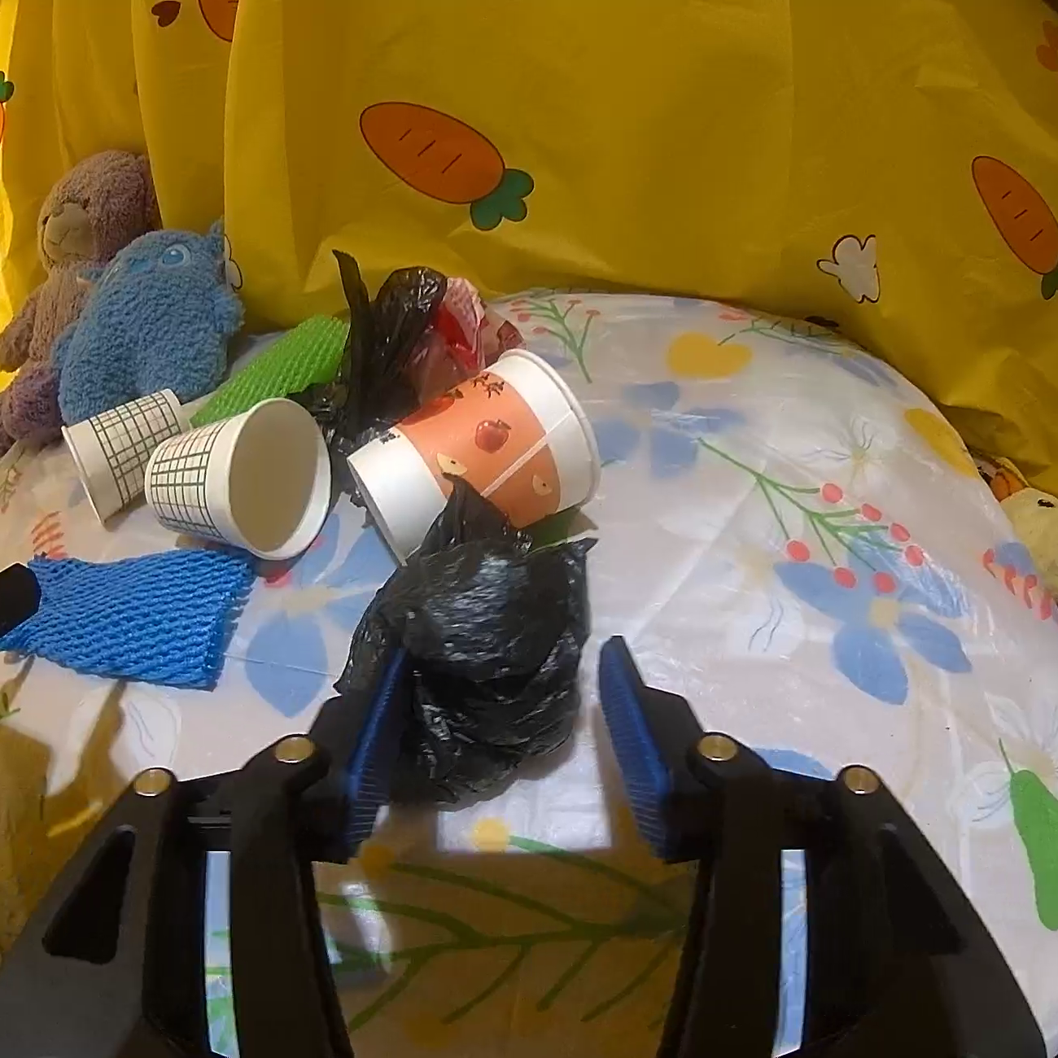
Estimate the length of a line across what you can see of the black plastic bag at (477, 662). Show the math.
True size ≈ 5.8 cm
Endpoints: (366, 611), (578, 708)
Size in the image = √((578 - 366)² + (708 - 611)²) = 233 px
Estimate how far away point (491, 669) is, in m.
0.11
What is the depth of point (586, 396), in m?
0.30
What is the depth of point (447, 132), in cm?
32.6
